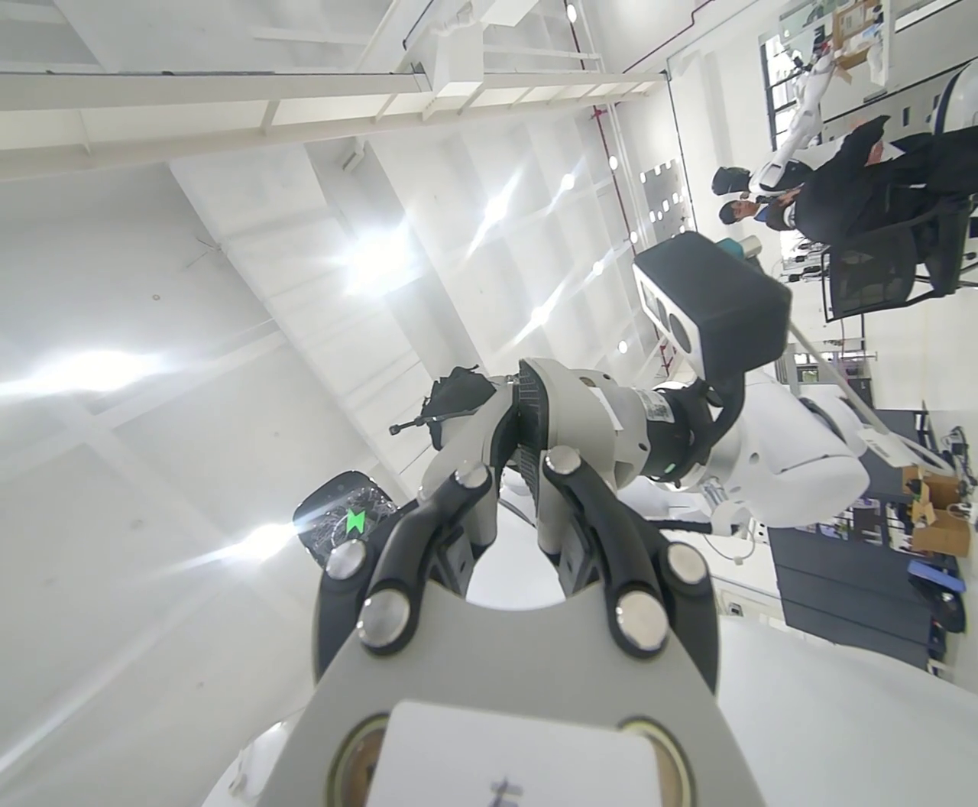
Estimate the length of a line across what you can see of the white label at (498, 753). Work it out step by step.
Actual size ≈ 3.5 cm
Endpoints: (380, 753), (654, 753)
Size in pixels = 654 − 380 = 274 px
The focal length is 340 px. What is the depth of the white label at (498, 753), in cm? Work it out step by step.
Depth = focal length × actual size / size in pixels = 340 × 3.5 / 274 = 4.3 cm
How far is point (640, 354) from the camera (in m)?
7.80
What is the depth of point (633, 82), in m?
6.21
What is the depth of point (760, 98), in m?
5.35
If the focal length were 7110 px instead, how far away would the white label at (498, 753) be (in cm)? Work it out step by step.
Depth = focal length × actual size / size in pixels = 7110 × 3.5 / 274 = 90.8 cm
